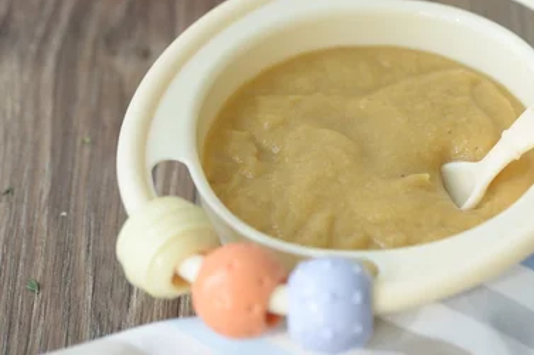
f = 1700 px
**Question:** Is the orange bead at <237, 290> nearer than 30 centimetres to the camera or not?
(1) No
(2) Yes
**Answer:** 1

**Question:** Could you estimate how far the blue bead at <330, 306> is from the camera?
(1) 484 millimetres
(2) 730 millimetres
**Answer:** 1

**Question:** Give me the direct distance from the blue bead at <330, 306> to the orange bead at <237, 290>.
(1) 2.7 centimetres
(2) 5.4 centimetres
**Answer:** 1

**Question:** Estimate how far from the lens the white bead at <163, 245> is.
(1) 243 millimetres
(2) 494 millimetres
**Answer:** 2

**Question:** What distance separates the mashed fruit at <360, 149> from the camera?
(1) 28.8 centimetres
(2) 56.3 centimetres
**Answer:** 2

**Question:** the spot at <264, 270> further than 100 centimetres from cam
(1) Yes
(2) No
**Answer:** 2

